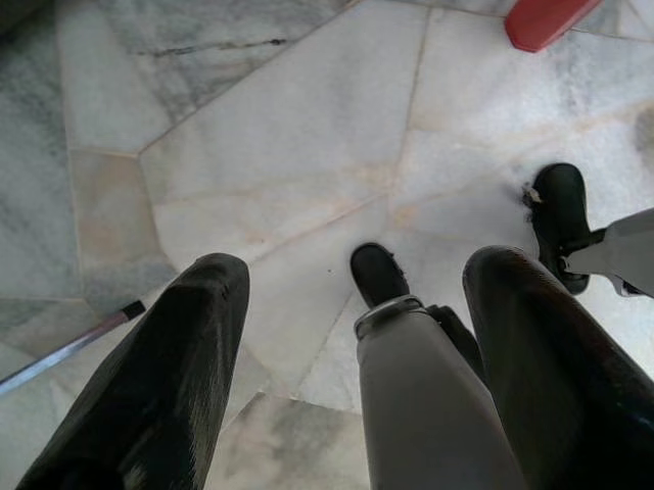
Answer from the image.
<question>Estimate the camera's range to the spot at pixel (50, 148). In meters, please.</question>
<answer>0.664 meters</answer>
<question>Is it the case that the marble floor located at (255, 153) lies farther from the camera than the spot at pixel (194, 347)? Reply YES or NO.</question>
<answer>YES</answer>
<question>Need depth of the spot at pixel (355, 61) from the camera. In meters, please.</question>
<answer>0.605 meters</answer>
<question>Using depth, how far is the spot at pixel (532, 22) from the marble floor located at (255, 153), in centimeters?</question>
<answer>41.6 centimeters</answer>
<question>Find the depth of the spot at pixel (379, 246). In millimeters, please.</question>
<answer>644 millimeters</answer>
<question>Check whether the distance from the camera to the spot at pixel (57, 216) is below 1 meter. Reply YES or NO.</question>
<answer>YES</answer>
